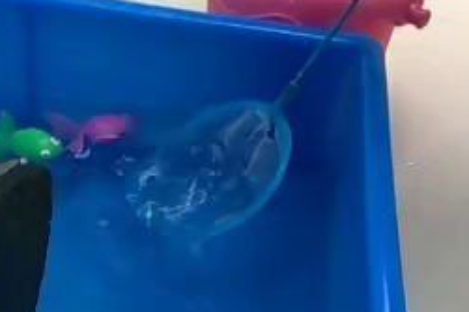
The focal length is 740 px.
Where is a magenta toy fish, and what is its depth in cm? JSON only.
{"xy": [101, 127], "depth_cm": 33.1}
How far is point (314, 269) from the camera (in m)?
0.287
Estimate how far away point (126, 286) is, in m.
0.280
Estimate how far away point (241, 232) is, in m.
0.303
